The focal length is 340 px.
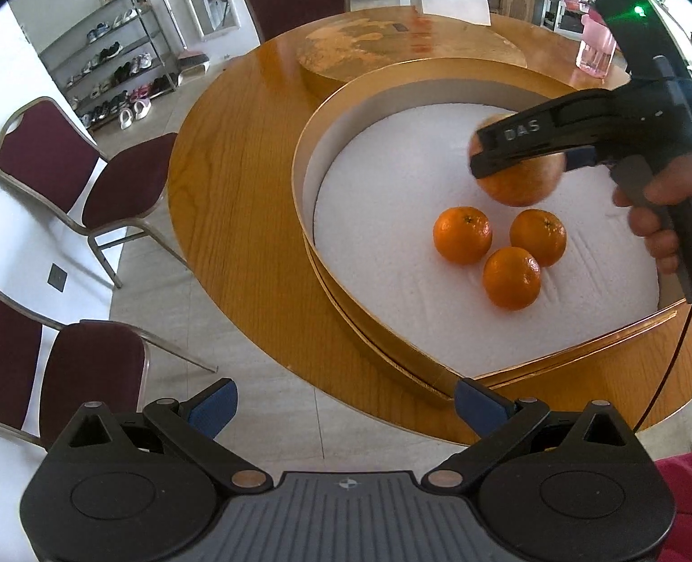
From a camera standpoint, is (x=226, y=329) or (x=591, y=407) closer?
(x=591, y=407)

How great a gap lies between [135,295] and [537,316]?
1369 mm

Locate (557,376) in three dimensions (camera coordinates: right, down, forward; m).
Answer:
(0.156, 0.068, 0.204)

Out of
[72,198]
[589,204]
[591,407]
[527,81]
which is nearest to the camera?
[591,407]

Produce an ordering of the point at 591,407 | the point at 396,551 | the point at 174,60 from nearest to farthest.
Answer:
the point at 396,551, the point at 591,407, the point at 174,60

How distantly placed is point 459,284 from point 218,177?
276 millimetres

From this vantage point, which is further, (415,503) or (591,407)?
(591,407)

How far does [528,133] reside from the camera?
16.0 centimetres

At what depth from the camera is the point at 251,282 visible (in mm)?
271

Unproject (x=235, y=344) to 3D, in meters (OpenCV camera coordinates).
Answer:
(-0.352, 0.200, 1.017)

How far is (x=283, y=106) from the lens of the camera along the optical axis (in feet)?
1.315

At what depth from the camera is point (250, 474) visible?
0.060 meters

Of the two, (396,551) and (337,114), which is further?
(337,114)

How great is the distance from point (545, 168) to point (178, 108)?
243.9 cm

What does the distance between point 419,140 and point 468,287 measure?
0.533 ft

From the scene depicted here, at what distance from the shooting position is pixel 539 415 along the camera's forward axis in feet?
0.260

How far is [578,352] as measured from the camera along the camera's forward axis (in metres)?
0.147

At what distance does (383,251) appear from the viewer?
250mm

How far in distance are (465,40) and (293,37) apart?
347 millimetres

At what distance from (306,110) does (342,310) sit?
306mm

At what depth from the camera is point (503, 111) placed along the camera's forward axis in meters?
0.322

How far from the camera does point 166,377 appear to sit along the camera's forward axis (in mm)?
993

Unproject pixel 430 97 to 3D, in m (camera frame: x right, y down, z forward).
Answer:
(0.092, -0.205, 0.325)
